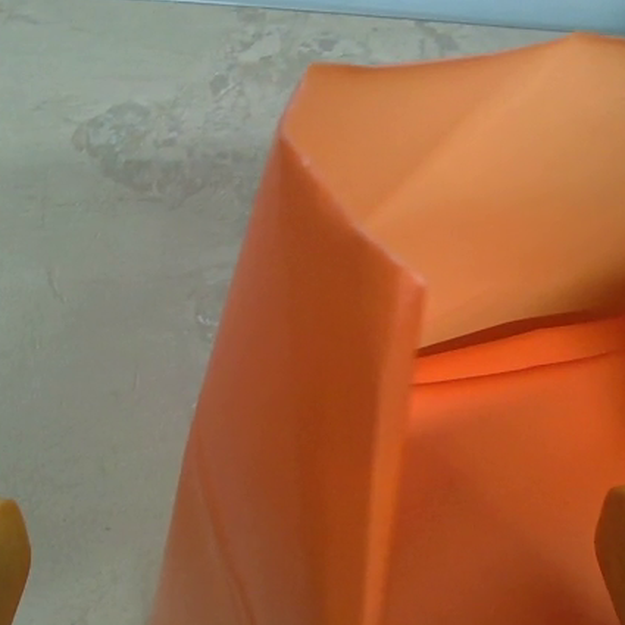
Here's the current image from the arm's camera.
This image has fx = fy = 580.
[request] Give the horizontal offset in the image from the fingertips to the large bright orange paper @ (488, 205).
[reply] About 0.032 metres to the right, I think.
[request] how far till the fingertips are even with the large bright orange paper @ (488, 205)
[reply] Approx. 0.030 metres.
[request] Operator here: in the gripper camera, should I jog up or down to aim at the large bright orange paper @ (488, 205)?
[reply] Up, in its own frame.
